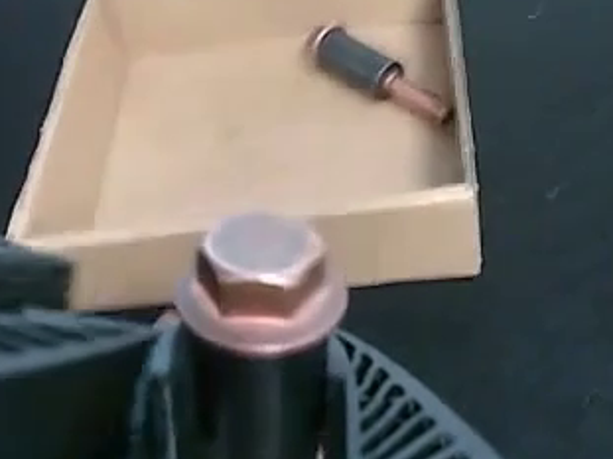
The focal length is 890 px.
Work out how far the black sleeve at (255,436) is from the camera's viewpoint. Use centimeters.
Depth: 12.2cm.

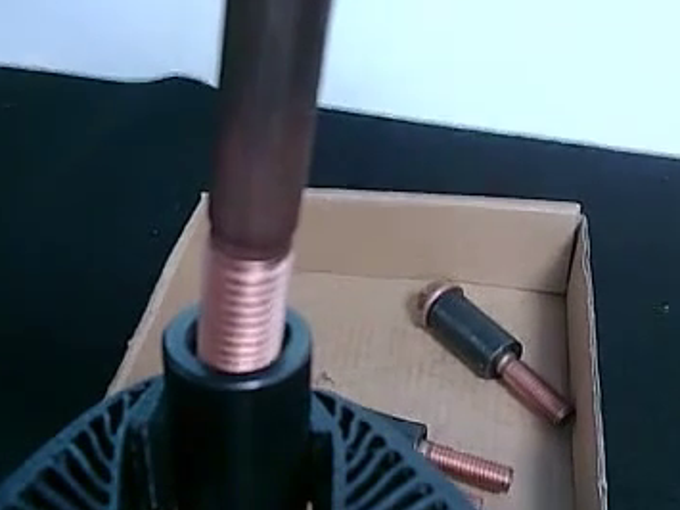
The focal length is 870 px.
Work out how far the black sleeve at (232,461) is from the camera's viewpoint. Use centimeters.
Depth: 11.2cm.

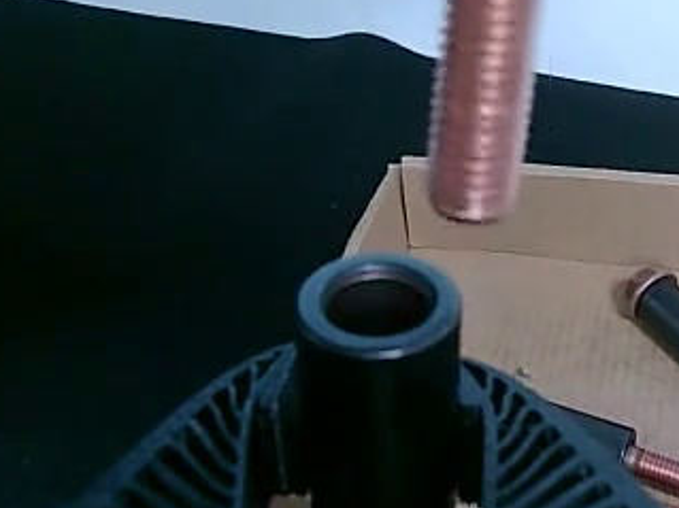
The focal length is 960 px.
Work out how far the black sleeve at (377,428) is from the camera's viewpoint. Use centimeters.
Depth: 11.6cm.

